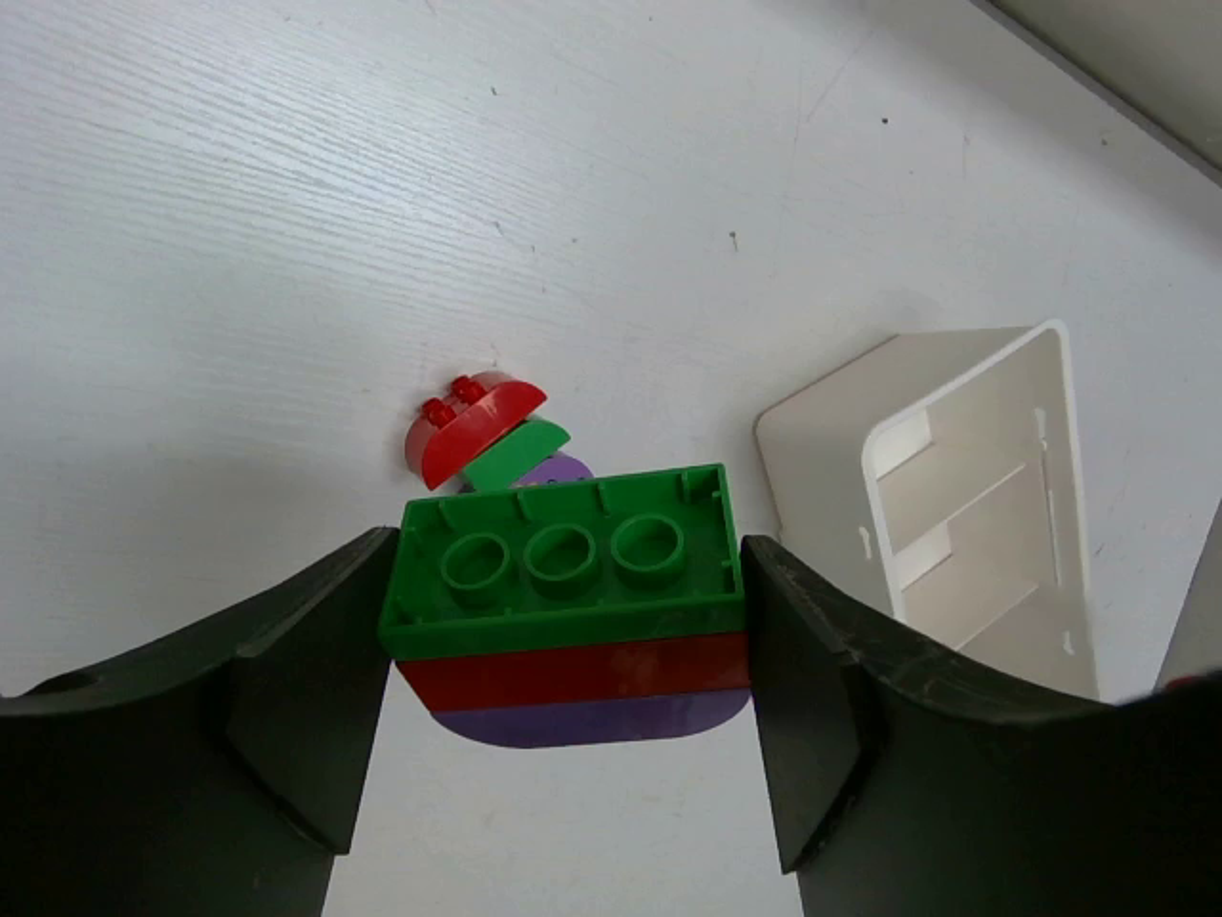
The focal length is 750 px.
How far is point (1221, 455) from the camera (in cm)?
65.1
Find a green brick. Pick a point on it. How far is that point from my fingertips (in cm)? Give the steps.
Where the fingertips would meet: at (569, 550), depth: about 14.9 cm
Green brick: at (604, 558), depth: about 13.5 cm
Forward = object depth - fingertip depth = 13.5 - 14.9 = -1.4 cm
Right of the fingertips: about 0.7 cm
Down from the fingertips: about 0.0 cm
Distance = sqrt(forward^2 + right^2 + down^2) = sqrt((-1.4)^2 + 0.7^2 + 0.0^2) = 1.6 cm
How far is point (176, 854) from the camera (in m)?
0.073
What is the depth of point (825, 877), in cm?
9.5
